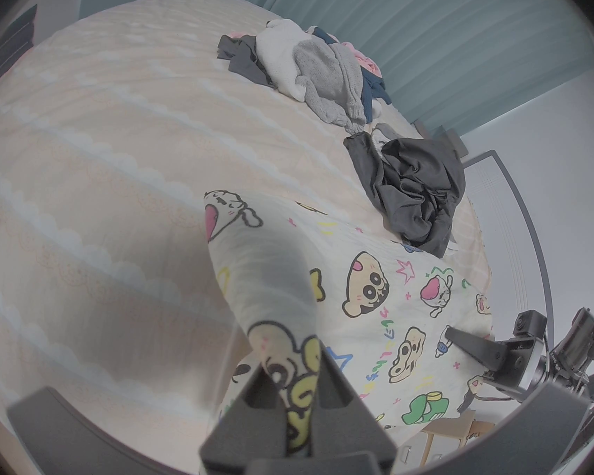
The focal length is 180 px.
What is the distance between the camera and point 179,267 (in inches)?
4.66

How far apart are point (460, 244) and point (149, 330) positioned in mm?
917

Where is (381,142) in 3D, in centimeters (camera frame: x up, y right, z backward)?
(22.3, 19.8, -37.2)

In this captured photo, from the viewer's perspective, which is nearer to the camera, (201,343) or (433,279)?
(201,343)

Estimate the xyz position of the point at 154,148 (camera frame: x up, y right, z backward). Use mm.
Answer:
(82, -129, -128)

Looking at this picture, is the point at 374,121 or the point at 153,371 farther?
the point at 374,121

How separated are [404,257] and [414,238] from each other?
18.4 centimetres

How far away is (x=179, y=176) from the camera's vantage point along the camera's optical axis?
0.137 m

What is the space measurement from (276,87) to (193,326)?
13.76 inches

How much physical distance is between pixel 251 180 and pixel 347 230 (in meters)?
0.110

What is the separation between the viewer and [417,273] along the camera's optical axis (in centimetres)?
14.4

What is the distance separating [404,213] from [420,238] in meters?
0.054

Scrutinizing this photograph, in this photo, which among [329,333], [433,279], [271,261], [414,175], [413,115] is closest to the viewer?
[271,261]

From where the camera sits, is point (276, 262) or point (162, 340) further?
point (162, 340)

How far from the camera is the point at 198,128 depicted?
6.23 inches

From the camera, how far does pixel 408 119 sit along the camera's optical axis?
47.58 inches

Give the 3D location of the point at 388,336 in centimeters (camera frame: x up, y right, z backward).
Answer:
(-6.9, 6.4, -10.8)

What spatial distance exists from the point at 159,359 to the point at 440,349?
9.30 inches

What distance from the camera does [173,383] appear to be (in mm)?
88

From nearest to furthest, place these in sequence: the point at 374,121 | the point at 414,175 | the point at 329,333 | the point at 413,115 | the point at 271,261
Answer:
1. the point at 271,261
2. the point at 329,333
3. the point at 414,175
4. the point at 374,121
5. the point at 413,115

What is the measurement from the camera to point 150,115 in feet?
0.432

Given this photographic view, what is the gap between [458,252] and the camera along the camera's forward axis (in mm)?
554

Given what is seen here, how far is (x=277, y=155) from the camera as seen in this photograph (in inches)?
8.16
